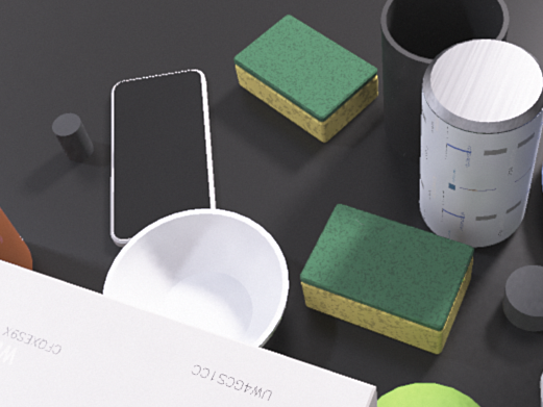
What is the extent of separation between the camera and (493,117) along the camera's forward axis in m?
0.444

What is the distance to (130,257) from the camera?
0.534 m

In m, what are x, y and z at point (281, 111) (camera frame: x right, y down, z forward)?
(0.007, -0.065, 0.618)

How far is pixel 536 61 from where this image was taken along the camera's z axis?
462 mm

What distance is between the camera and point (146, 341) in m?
0.285

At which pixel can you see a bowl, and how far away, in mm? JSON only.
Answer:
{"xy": [205, 274], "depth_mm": 551}

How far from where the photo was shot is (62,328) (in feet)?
0.957

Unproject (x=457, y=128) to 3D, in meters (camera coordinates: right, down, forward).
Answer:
(0.096, -0.039, 0.449)

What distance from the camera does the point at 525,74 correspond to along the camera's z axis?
0.457m

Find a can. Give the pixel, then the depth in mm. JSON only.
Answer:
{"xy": [479, 140], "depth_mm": 449}

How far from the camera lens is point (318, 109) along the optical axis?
583 millimetres

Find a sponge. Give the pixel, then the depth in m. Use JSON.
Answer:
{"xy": [388, 277], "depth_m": 0.496}

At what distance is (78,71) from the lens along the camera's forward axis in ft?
2.207
